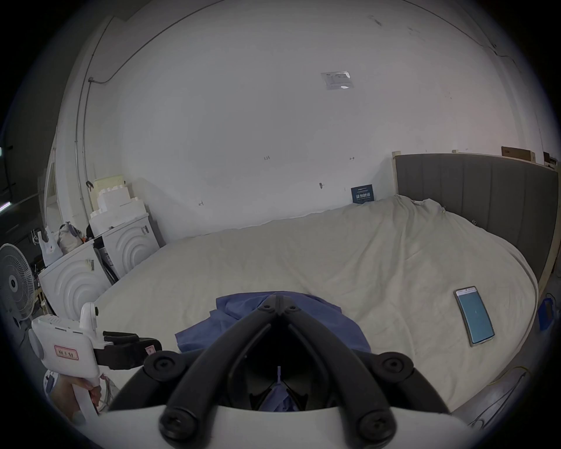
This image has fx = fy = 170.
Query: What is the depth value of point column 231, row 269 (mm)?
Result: 640 millimetres
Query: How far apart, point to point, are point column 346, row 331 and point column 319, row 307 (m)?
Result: 0.095 metres
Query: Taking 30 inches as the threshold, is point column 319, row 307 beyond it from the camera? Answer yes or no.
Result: No
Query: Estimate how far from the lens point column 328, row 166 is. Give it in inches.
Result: 43.9 inches
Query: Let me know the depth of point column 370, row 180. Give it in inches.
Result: 43.4 inches
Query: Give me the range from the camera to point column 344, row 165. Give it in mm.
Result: 1097 millimetres
